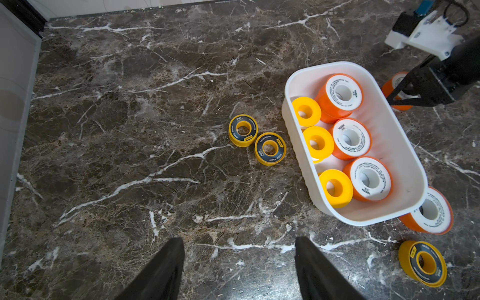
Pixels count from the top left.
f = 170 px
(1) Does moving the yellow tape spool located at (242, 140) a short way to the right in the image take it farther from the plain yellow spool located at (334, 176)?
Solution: no
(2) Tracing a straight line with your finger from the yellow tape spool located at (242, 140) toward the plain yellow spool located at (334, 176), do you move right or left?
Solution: right
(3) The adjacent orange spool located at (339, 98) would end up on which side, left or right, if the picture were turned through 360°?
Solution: right
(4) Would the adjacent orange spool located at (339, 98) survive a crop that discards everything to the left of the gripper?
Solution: yes
